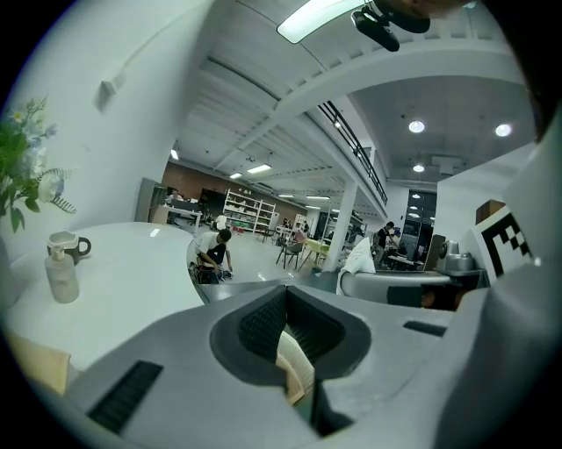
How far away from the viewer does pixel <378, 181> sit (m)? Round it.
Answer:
Approximately 5.0 metres.
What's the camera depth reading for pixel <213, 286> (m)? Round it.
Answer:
Approximately 1.4 metres.
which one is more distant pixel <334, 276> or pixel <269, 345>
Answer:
Pixel <334, 276>.
